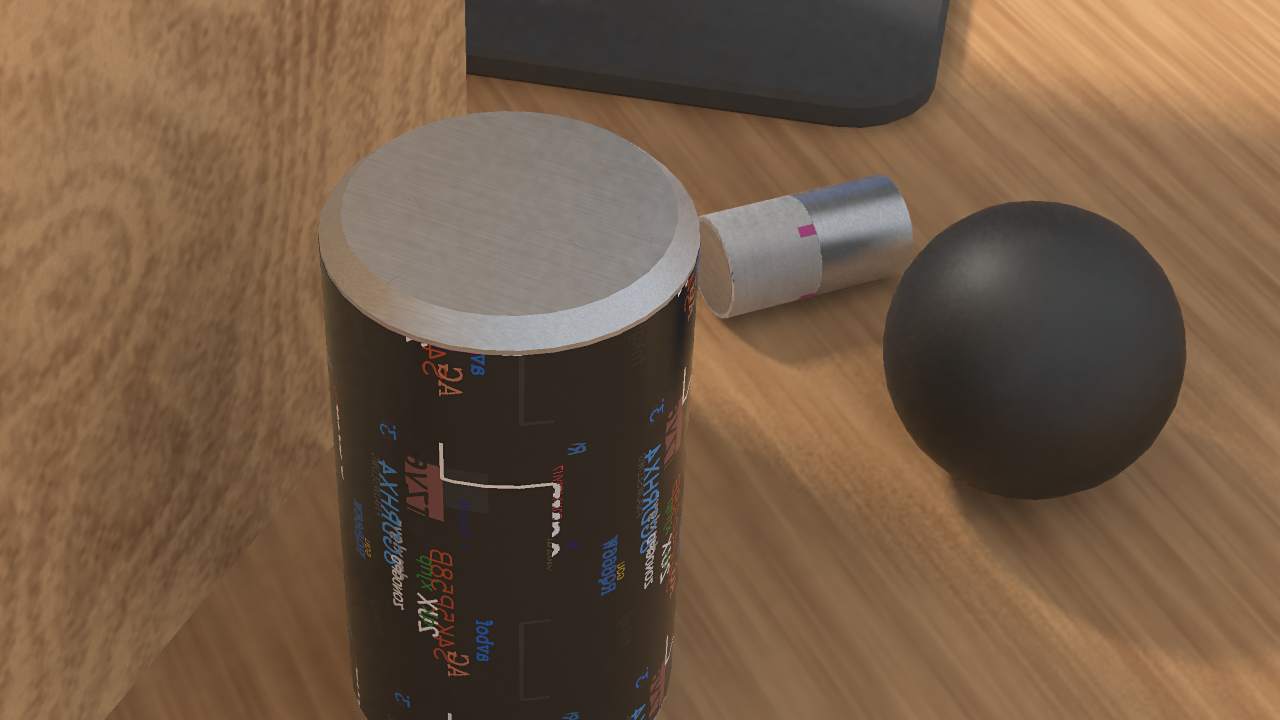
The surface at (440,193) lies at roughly thirty-eight centimetres from the camera.
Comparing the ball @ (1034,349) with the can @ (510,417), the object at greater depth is the ball.
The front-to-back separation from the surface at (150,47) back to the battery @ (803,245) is fifteen centimetres.
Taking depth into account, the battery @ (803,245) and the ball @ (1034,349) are nine centimetres apart.
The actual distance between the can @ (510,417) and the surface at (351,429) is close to four centimetres.
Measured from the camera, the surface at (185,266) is forty-two centimetres away.
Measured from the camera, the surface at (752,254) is fifty-three centimetres away.
